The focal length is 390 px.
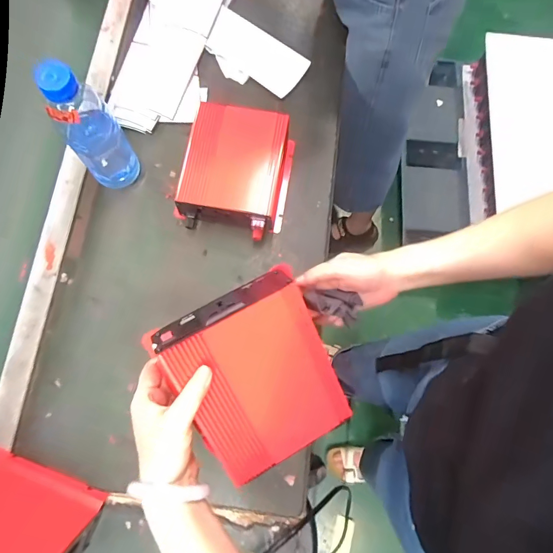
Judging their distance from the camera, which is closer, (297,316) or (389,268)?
(297,316)

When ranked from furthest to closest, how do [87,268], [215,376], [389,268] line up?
[87,268] > [389,268] > [215,376]

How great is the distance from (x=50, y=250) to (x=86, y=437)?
276 millimetres

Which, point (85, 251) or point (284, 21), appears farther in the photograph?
point (284, 21)

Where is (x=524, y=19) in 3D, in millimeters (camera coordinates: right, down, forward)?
(1003, -1042, 1600)

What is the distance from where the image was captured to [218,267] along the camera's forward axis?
23.56 inches

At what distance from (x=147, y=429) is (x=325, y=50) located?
0.67 metres

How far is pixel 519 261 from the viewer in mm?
389

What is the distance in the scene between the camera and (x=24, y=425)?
20.69 inches

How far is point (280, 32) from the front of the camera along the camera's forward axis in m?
0.69

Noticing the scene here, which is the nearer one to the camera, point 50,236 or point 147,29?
point 50,236

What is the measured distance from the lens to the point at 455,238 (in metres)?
0.41

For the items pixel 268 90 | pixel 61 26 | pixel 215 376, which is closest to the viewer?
pixel 215 376

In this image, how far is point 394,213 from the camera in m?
1.36

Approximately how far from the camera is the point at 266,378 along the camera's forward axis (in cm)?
38.7

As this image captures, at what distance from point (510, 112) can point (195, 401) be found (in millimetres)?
1406

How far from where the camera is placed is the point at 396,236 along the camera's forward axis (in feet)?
4.55

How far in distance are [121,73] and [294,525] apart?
73.9 centimetres

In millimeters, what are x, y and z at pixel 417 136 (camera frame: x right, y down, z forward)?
(464, -462, 1302)

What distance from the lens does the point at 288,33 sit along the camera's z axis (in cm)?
68.7

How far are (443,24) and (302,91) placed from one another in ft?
0.80

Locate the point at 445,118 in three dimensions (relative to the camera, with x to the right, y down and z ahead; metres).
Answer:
(0.566, -0.529, 1.324)

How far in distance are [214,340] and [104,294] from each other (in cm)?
29.2
